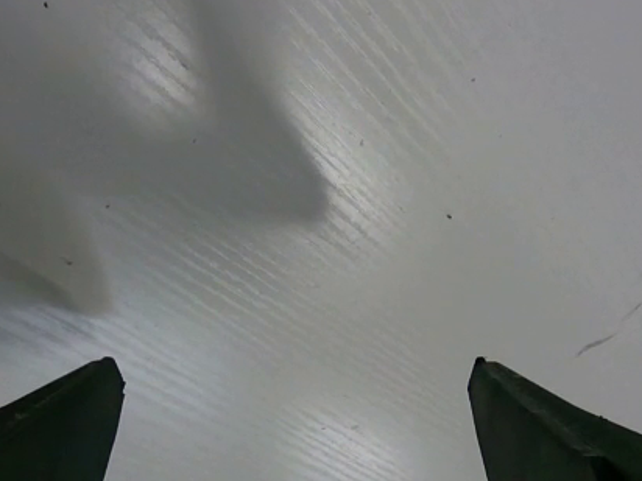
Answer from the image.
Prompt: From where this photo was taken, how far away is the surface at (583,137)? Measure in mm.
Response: 191

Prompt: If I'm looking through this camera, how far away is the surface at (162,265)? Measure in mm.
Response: 156

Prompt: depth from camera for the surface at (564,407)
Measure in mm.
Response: 105

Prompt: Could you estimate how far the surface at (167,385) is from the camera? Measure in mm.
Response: 174

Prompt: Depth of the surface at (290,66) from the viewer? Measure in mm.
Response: 145

